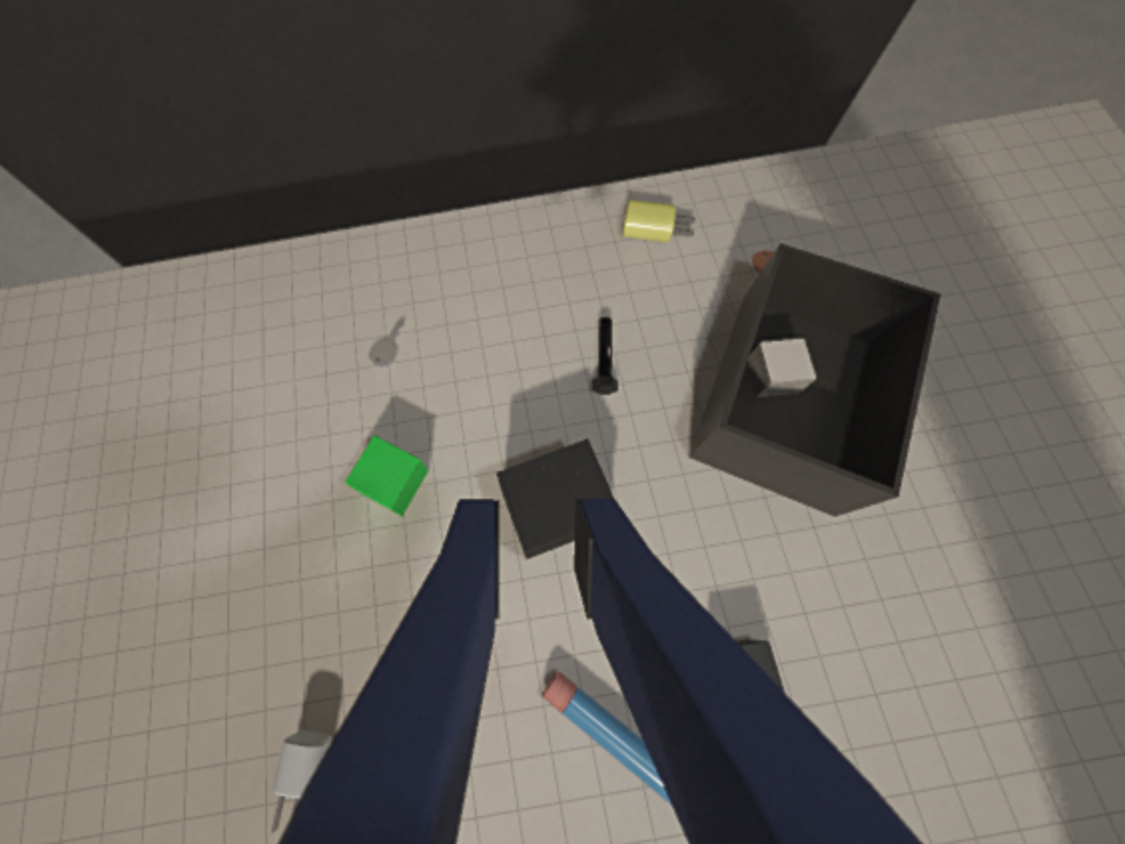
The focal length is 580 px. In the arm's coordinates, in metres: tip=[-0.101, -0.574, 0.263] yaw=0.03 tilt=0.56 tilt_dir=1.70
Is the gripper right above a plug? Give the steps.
Plug: at (298, 767)
Going straight down, the gripper lands at: (535, 580)
Error right in the picture ≈ -0.131 m
Error up in the picture ≈ -0.096 m
Picture right, in the arm's axes = (cos(yaw), sin(yaw)) = (cos(0.03), sin(0.03)) = (1.000, 0.030)
Picture up, in the arm's axes = (-sin(yaw), cos(yaw)) = (-0.030, 1.000)
Move = error right × picture right + error up × picture up = -0.131 × (1.000, 0.030) + (-0.096) × (-0.030, 1.000) = (-0.128, -0.100) m
Goal = tip + move = (-0.101, -0.574) + (-0.128, -0.100) = (-0.229, -0.674) m
Length of the move = √((-0.128)² + (-0.100)²) = 0.162 m
Lined up (within 0.02 m)? 0.162 ≥ 0.02, so no
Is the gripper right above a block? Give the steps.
Block: at (551, 495)
Going straight down, the gripper lands at: (535, 580)
Error right in the picture ≈ 0.010 m
Error up in the picture ≈ 0.043 m
Picture right, in the arm's axes = (cos(yaw), sin(yaw)) = (cos(0.03), sin(0.03)) = (1.000, 0.030)
Picture up, in the arm's axes = (-sin(yaw), cos(yaw)) = (-0.030, 1.000)
Move = error right × picture right + error up × picture up = 0.010 × (1.000, 0.030) + 0.043 × (-0.030, 1.000) = (0.009, 0.043) m
Goal = tip + move = (-0.101, -0.574) + (0.009, 0.043) = (-0.092, -0.531) m
Length of the move = √(0.009² + 0.043²) = 0.044 m
Lined up (within 0.02 m)? 0.044 ≥ 0.02, so no
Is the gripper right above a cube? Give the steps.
Cube: at (387, 475)
Going straight down, the gripper lands at: (535, 580)
Error right in the picture ≈ -0.092 m
Error up in the picture ≈ 0.062 m
Picture right, in the arm's axes = (cos(yaw), sin(yaw)) = (cos(0.03), sin(0.03)) = (1.000, 0.030)
Picture up, in the arm's axes = (-sin(yaw), cos(yaw)) = (-0.030, 1.000)
Move = error right × picture right + error up × picture up = -0.092 × (1.000, 0.030) + 0.062 × (-0.030, 1.000) = (-0.094, 0.059) m
Goal = tip + move = (-0.101, -0.574) + (-0.094, 0.059) = (-0.195, -0.515) m
Length of the move = √((-0.094)² + 0.059²) = 0.111 m
Lined up (within 0.02 m)? 0.111 ≥ 0.02, so no
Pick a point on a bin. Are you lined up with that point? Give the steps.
Bin: at (846, 398)
Going straight down, the gripper lands at: (535, 580)
Error right in the picture ≈ 0.220 m
Error up in the picture ≈ 0.118 m
Picture right, in the arm's axes = (cos(yaw), sin(yaw)) = (cos(0.03), sin(0.03)) = (1.000, 0.030)
Picture up, in the arm's axes = (-sin(yaw), cos(yaw)) = (-0.030, 1.000)
Move = error right × picture right + error up × picture up = 0.220 × (1.000, 0.030) + 0.118 × (-0.030, 1.000) = (0.216, 0.125) m
Goal = tip + move = (-0.101, -0.574) + (0.216, 0.125) = (0.115, -0.449) m
Length of the move = √(0.216² + 0.125²) = 0.250 m
Lined up (within 0.02 m)? 0.250 ≥ 0.02, so no
